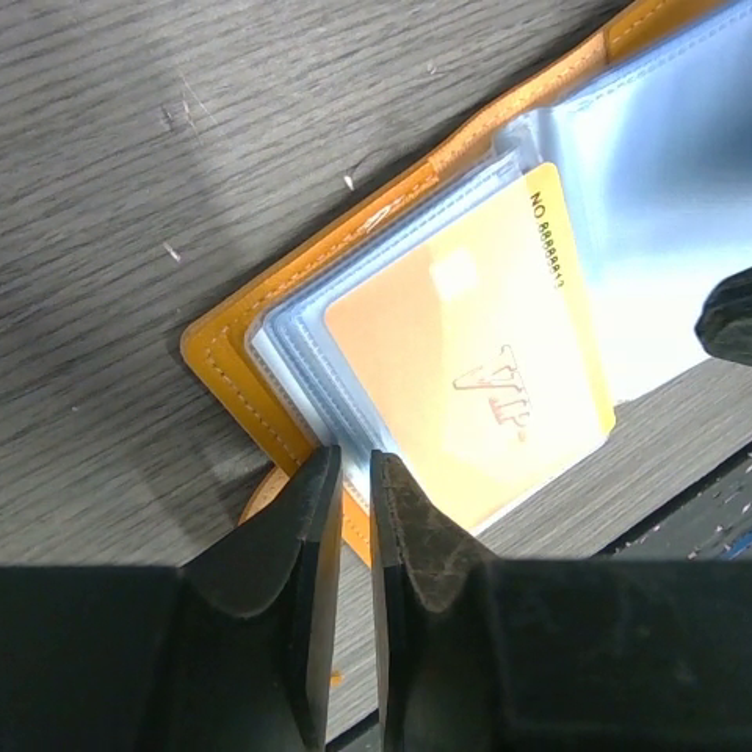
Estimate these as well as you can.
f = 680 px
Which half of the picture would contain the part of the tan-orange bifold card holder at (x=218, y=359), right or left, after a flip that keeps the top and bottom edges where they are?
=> right
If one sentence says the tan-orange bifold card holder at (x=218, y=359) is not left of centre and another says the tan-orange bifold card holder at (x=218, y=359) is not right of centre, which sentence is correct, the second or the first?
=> the second
